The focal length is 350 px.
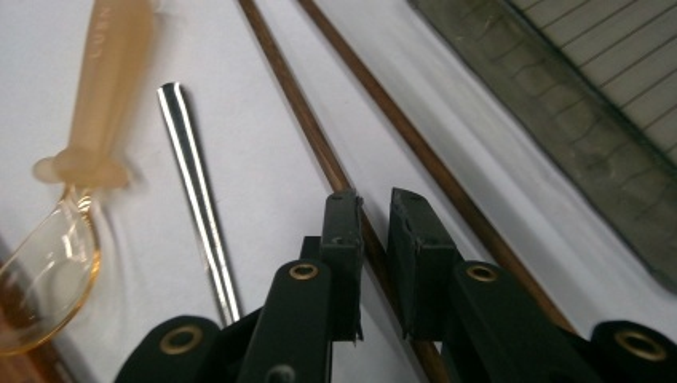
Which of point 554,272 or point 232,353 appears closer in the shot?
point 232,353

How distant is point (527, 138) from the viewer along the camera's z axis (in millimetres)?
123

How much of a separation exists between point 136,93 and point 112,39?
1.9 cm

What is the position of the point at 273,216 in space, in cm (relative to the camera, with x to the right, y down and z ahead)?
(-2.1, 0.8, 11.4)

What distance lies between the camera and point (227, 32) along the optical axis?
0.449 ft

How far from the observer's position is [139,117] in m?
0.126

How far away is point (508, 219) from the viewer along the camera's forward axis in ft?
0.377

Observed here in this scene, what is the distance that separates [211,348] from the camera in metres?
0.054

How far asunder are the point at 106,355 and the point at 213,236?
0.149 feet

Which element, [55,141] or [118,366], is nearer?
[118,366]

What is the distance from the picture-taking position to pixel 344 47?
5.28 inches

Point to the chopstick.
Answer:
[308, 120]

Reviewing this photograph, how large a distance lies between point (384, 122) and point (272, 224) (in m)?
0.053

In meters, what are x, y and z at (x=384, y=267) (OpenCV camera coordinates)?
(0.014, 0.023, 0.104)

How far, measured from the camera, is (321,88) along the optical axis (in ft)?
0.421

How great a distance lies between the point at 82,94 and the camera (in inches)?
4.52
